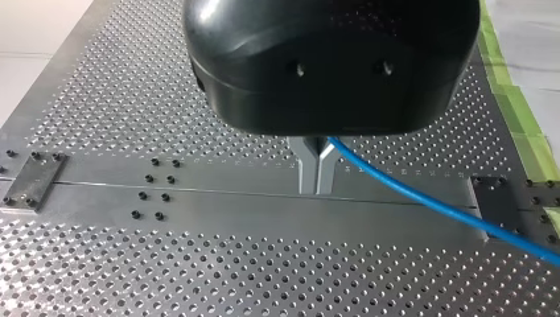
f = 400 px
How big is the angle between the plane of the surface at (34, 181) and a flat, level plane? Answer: ~1 deg.
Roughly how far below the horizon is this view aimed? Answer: ~48 deg.
